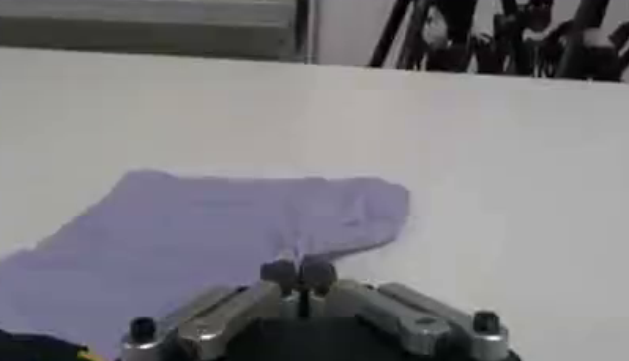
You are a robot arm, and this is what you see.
How far back from the lens is the point at 221,35? Tell me briefly. -> Maybe 1.144m.
Along the viewing direction, how far away is the point at 333,49? Tell me briefly. -> Its depth is about 1.195m.
Give me the depth of the point at 221,43. Tell me briefly. -> 1.156m from the camera.
When you look at this photo, can you tell me which of the two, the point at 539,3 or the point at 212,49, is positioned farther away from the camera that took it? Tell me briefly. -> The point at 212,49.
Report the depth value at the point at 19,32. Tell me briefly. -> Somewhere near 1.163m.
What's the camera depth reading for the point at 347,18? Tell me briefly. -> The camera is 1.166m from the point at 347,18.
